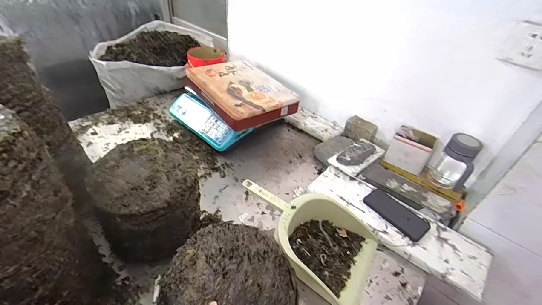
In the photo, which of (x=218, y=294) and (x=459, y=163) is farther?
(x=459, y=163)

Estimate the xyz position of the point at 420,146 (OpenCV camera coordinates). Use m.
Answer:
(0.466, -0.019, 0.804)

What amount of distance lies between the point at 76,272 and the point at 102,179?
165mm

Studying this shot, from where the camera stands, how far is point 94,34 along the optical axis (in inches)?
57.77

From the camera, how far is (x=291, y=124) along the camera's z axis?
3.635 ft

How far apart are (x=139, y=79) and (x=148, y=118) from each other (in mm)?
266

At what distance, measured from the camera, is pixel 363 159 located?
2.801ft

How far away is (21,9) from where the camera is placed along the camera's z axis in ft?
4.06

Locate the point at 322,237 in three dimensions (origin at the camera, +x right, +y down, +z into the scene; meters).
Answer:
(0.131, 0.214, 0.651)

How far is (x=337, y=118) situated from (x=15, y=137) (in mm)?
997

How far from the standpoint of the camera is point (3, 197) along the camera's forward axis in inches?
11.91

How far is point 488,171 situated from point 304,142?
0.57 m

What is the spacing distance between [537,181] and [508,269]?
11.32 inches

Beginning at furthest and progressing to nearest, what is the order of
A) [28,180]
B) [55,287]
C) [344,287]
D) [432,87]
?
[432,87], [344,287], [55,287], [28,180]

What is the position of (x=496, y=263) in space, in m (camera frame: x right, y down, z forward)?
(0.613, 0.303, 0.702)

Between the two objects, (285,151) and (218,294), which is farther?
(285,151)

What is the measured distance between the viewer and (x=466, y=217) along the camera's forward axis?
693 mm

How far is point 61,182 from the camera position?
0.40 m

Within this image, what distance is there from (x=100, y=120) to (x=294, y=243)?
2.889ft

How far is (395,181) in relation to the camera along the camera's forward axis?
809mm

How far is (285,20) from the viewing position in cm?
113.8

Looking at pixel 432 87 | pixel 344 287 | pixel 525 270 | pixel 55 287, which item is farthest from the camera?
pixel 432 87

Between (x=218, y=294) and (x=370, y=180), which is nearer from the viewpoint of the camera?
(x=218, y=294)
